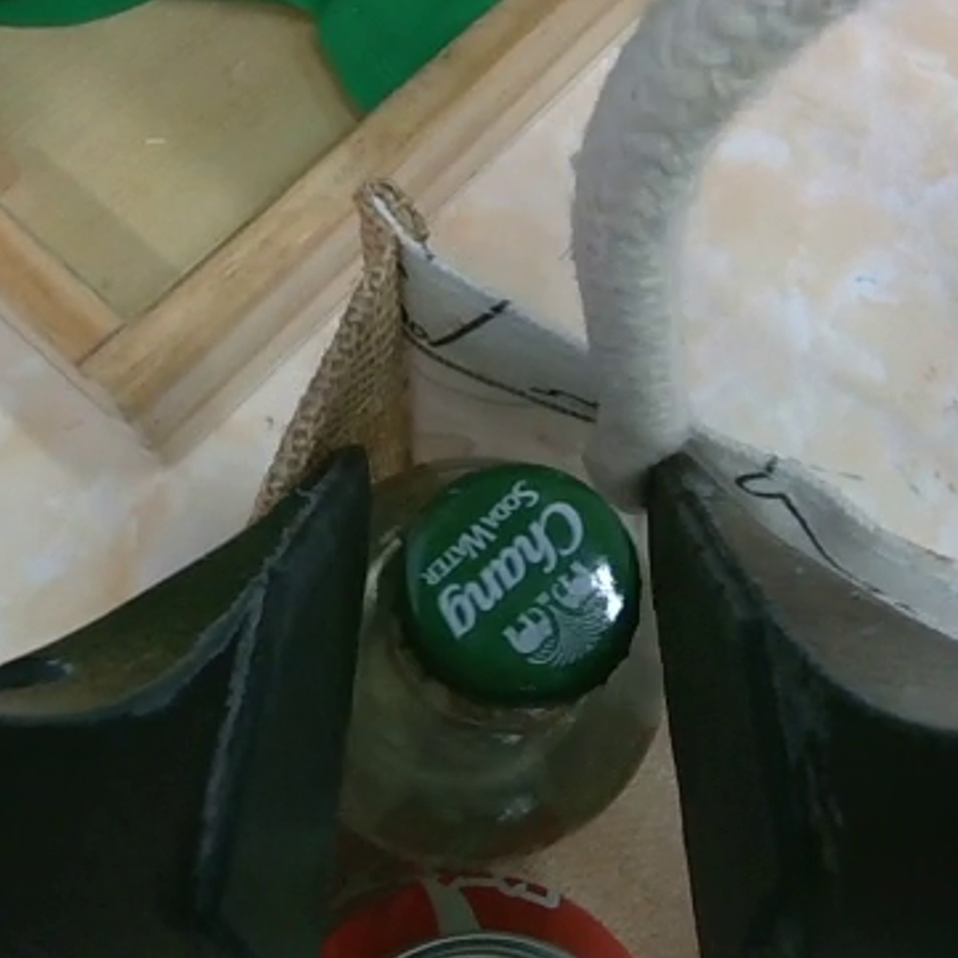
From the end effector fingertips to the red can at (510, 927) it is 0.064 m.
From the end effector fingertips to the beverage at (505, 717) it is 0.039 m.
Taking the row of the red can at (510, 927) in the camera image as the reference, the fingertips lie above it.
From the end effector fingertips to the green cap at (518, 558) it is 0.035 m.
